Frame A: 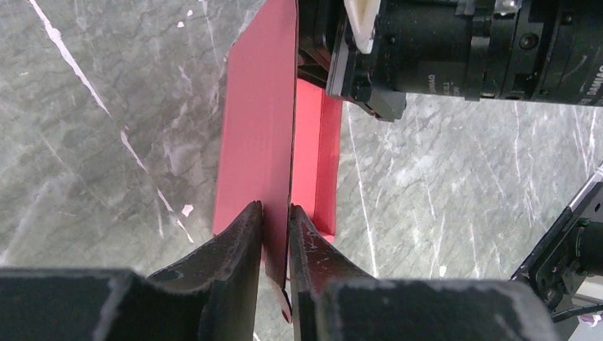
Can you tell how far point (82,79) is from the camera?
20 cm.

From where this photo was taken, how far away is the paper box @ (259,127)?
16 cm.

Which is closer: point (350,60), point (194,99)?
Point (350,60).

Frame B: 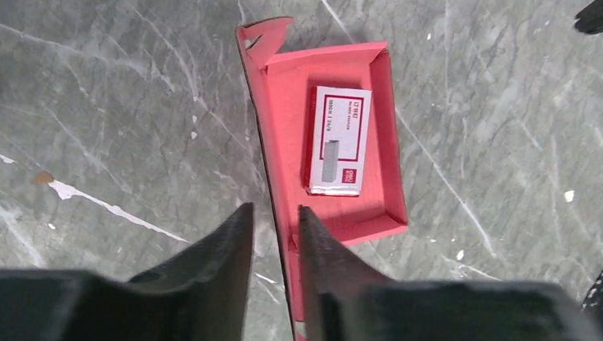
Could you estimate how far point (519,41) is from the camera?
27 cm.

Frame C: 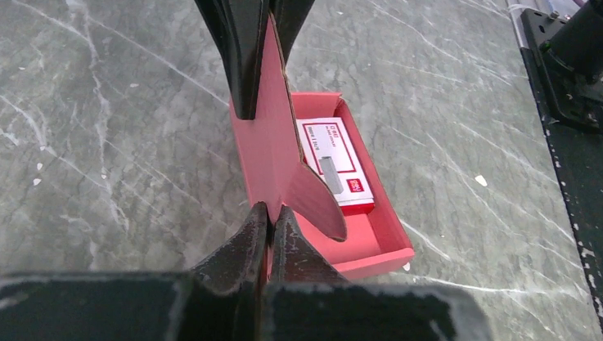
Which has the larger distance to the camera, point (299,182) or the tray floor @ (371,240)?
The tray floor @ (371,240).

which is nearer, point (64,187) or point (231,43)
Point (231,43).

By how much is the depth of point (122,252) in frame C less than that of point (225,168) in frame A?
3 cm.

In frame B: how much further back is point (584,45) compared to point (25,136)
6 cm.

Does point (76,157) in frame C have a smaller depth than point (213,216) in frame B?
Yes.

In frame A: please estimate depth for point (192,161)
23 cm.

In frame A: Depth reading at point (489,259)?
37 cm.

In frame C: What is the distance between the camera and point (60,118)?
22 cm.

